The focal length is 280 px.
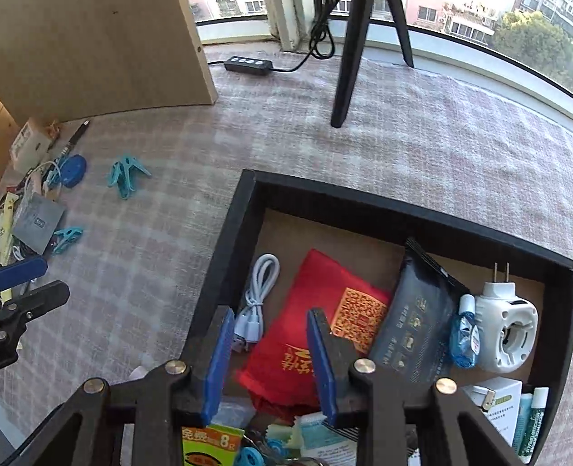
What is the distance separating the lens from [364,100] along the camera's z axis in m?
0.275

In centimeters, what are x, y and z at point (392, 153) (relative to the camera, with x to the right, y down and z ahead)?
(10.4, -7.8, 25.2)

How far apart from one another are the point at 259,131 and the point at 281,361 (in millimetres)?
221

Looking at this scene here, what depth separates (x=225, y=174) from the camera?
0.268 metres

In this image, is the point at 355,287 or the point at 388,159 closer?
the point at 355,287

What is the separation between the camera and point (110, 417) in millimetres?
54

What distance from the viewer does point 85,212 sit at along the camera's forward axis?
0.934ft

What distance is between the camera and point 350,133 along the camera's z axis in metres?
0.261

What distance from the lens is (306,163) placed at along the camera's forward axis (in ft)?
0.851

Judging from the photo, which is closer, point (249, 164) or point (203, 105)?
point (249, 164)

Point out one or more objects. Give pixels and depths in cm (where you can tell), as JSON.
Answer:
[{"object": "power strip", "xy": [248, 64], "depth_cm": 29.8}, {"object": "red pouch", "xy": [295, 317], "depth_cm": 17.3}, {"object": "black tray", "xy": [243, 211], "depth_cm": 19.3}, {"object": "black tripod", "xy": [359, 29], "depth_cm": 18.7}, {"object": "dark packet", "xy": [413, 324], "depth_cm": 15.8}, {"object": "white USB cable", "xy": [257, 298]}]

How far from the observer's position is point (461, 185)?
232 millimetres

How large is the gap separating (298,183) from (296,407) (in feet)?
0.507

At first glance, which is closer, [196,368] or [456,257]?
[196,368]

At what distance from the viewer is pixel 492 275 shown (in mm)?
198

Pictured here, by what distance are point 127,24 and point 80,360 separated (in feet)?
1.239

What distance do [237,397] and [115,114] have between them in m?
0.400

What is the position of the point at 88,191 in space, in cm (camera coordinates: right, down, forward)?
(-25.5, -5.6, 29.4)
